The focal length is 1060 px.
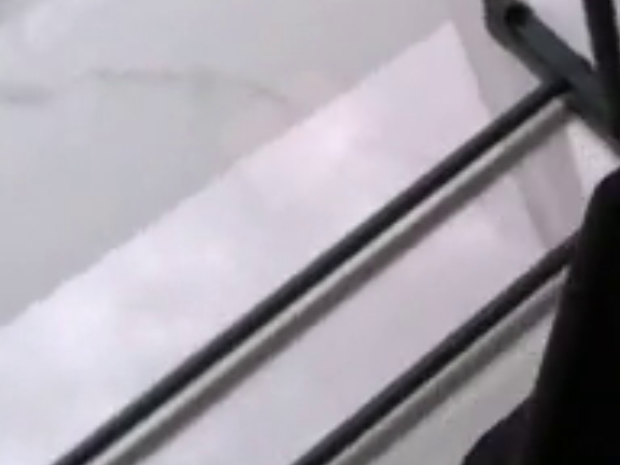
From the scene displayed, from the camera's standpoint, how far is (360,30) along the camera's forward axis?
1.130m

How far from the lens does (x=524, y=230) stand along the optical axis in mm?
941

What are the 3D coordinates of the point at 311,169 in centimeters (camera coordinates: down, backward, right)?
(-6.0, -105.8, 0.5)

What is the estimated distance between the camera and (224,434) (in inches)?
37.44

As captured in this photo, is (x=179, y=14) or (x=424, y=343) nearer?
(x=424, y=343)

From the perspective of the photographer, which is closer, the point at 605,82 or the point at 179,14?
the point at 605,82

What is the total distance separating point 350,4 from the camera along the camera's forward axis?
3.783ft

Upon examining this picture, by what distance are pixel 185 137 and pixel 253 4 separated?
17.7 centimetres

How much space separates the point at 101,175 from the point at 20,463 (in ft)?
0.971

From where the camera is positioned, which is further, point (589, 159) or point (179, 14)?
point (179, 14)

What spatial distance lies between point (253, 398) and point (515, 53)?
0.417 metres

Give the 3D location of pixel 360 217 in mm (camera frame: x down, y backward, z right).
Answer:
(-12, -1013, 49)

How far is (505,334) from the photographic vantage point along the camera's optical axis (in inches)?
35.38

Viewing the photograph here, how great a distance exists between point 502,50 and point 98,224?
1.423 feet

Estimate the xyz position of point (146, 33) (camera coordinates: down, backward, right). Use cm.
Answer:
(-21.7, -122.7, -17.1)

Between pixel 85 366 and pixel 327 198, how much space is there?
0.868 ft

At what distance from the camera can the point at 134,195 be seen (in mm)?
1118

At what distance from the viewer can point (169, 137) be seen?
3.742 ft

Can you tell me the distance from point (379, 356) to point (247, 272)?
164mm

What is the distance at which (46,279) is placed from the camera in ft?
3.613

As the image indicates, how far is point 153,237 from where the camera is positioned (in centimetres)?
108.2
